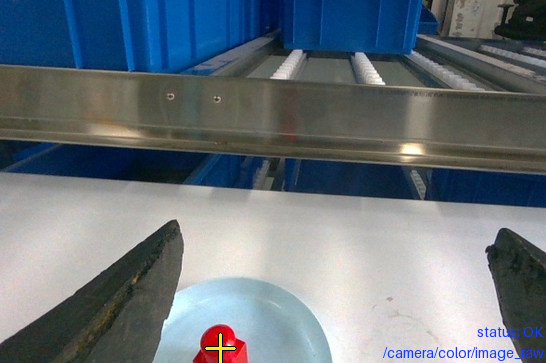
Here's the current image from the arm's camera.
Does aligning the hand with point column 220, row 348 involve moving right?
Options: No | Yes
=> No
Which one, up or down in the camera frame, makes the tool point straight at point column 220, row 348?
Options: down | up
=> down
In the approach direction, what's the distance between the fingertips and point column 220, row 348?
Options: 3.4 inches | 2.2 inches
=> 3.4 inches
